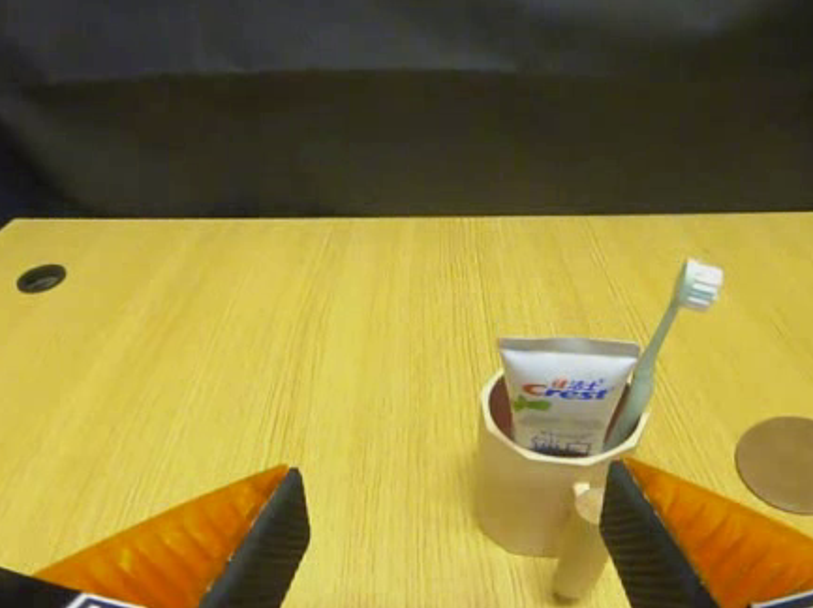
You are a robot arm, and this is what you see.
With columns numbered from the left edge, is the column shift that would bring the round coaster at (798,458) to the centre negative or positive?
negative
If you covered the left half of this photo with your hand, would most of the toothpaste tube still be visible?
yes
Pushing the toothpaste tube rightward: does that bring it nearer the image centre?
no
